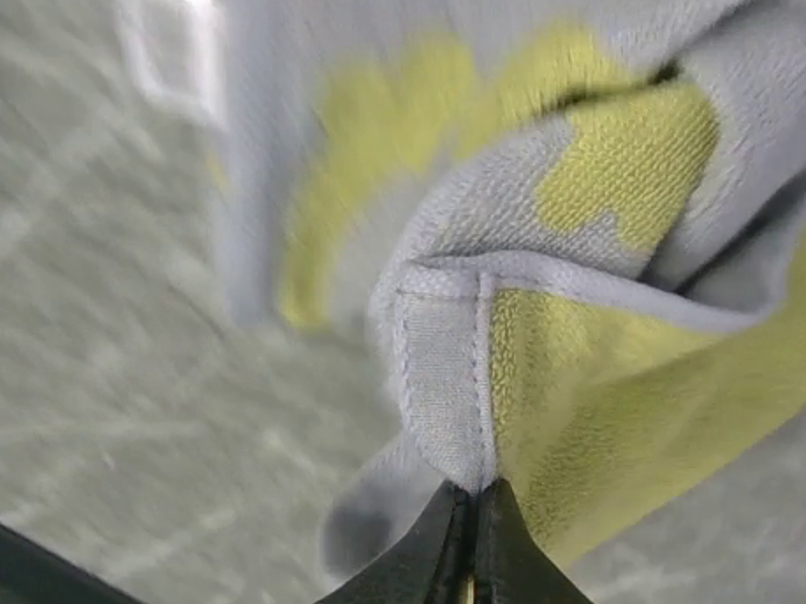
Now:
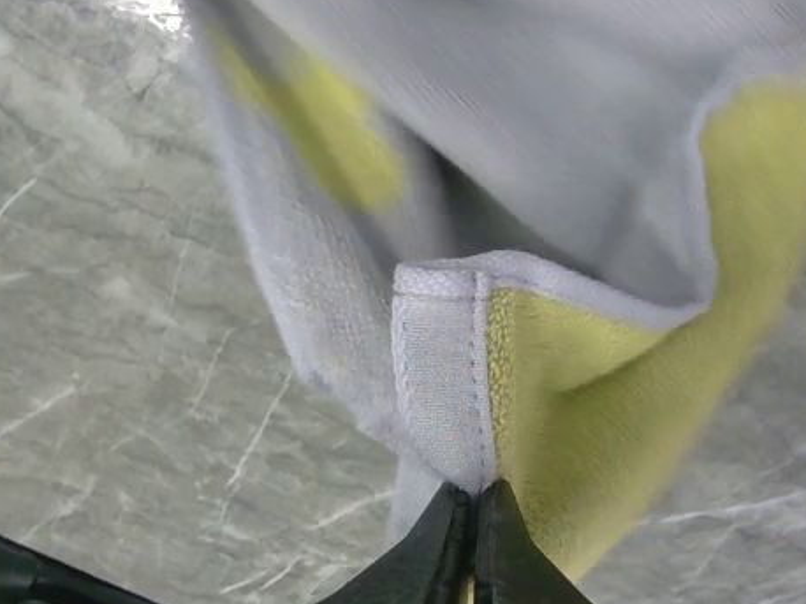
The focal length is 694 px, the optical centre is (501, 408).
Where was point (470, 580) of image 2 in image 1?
on the gripper
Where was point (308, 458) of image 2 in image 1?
hidden
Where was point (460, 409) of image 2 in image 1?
moved
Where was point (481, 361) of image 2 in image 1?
moved
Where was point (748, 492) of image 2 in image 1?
out of view
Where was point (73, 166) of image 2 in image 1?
[245, 351]
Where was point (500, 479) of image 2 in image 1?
on the gripper
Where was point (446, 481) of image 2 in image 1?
on the gripper
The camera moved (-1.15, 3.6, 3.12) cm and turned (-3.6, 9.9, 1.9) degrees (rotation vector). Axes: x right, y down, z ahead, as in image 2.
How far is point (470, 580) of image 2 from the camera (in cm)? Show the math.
In image 1: it moves with the camera, so can't triangulate
Depth by eye ≈ 9.8 cm
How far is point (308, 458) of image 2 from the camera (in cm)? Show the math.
In image 1: hidden, so can't triangulate
Depth by eye ≈ 24.3 cm
